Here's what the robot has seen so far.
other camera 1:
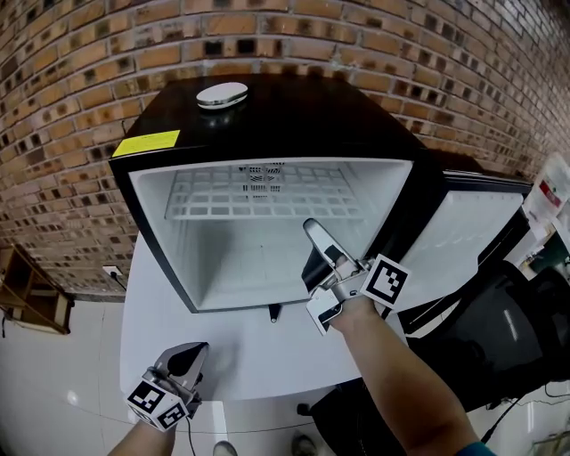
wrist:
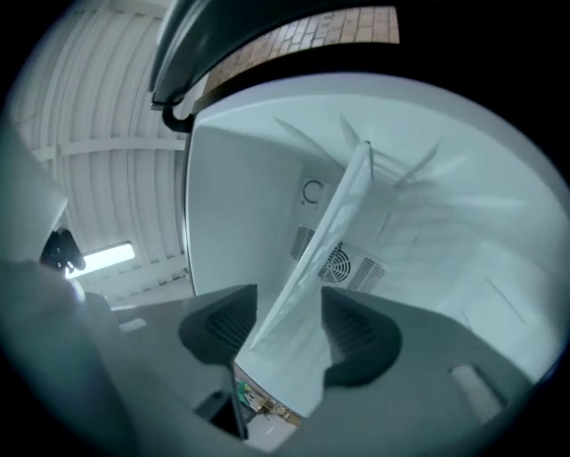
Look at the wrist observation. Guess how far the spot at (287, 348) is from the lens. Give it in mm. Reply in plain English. I'd estimate 218 mm.
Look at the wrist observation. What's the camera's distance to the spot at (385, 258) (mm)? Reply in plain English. Maybe 194 mm.
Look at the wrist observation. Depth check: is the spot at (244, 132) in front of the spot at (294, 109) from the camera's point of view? no
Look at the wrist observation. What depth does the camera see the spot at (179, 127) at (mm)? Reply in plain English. The spot at (179, 127) sits about 102 mm away.
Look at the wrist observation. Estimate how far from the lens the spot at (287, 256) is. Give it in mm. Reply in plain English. Depth: 317 mm.
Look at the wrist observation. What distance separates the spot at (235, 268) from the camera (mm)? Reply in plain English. It's roughly 229 mm from the lens.
